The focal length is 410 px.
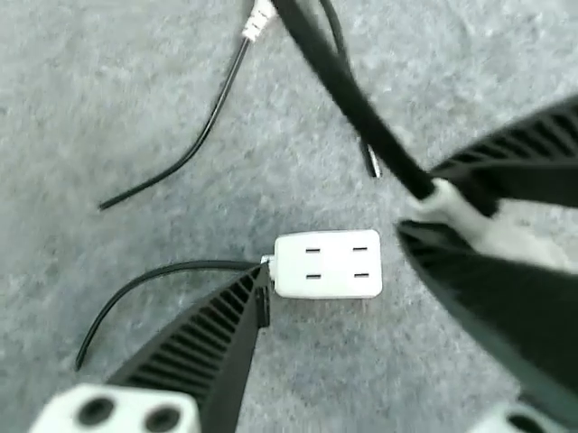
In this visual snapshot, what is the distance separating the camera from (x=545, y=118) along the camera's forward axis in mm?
82

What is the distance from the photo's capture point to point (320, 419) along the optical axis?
197 mm

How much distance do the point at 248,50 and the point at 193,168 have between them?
7.3 centimetres

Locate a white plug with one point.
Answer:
(456, 210)

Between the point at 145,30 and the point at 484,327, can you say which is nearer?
the point at 484,327

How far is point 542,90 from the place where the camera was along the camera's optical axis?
0.201 metres

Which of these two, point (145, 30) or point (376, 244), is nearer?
point (376, 244)

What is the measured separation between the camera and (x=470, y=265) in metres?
0.077

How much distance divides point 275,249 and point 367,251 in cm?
4.4

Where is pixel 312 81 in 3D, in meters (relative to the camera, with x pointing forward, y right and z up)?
(0.221, 0.013, 0.073)

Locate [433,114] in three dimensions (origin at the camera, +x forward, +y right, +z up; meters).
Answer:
(0.207, 0.073, 0.052)

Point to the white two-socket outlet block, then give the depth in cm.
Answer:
[327,265], 18.7 cm

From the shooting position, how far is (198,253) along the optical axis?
0.214 m

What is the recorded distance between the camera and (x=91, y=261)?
0.736ft

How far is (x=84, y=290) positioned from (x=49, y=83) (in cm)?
12.6

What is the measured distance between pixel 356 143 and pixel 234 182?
67mm

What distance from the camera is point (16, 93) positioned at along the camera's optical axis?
0.811 ft

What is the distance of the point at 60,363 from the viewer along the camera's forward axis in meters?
0.218

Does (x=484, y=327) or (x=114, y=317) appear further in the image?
(x=114, y=317)
